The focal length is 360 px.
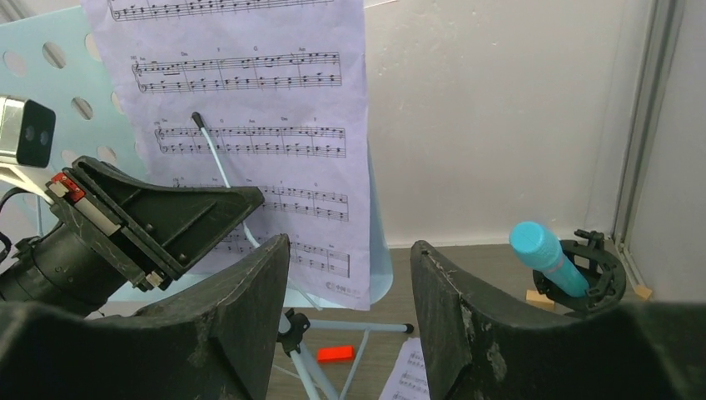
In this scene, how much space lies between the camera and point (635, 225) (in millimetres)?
759

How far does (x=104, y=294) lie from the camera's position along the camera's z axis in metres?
0.245

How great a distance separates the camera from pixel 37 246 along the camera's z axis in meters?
0.233

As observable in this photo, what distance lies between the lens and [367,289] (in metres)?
0.299

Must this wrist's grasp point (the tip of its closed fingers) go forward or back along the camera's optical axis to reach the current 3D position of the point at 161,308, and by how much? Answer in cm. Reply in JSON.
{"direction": "back", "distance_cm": 7.7}

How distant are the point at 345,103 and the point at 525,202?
2.324 ft

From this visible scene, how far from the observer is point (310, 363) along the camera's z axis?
1.771ft

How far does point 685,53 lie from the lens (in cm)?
54.2

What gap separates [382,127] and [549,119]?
332 mm

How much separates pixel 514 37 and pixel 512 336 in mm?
704

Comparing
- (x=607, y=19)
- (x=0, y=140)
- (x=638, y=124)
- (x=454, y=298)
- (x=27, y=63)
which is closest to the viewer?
(x=454, y=298)

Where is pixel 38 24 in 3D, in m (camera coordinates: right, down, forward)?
(-0.241, -0.135, 0.272)

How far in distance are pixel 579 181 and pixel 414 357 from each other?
1.680ft

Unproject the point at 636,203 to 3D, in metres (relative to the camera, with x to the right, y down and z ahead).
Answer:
(0.585, 0.005, 0.740)

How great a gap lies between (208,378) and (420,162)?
2.564ft

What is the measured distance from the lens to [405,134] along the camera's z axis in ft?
2.565

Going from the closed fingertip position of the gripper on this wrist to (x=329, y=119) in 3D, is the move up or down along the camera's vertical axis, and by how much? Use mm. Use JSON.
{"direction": "up", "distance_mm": 74}

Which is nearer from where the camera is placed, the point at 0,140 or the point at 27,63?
the point at 0,140

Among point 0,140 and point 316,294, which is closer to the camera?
point 0,140

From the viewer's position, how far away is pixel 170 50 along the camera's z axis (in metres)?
0.253

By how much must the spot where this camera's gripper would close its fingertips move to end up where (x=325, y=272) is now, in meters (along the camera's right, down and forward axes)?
(-0.023, 0.045, 0.160)

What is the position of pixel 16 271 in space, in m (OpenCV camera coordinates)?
(-0.214, 0.044, 0.225)

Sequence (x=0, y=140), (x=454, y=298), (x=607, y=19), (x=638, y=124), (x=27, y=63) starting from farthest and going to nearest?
(x=638, y=124)
(x=607, y=19)
(x=27, y=63)
(x=0, y=140)
(x=454, y=298)

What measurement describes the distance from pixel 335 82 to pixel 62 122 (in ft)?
0.852

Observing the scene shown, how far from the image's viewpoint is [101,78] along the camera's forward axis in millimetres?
282

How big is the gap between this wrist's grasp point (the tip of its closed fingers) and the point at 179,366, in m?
0.096

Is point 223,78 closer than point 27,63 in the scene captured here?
Yes
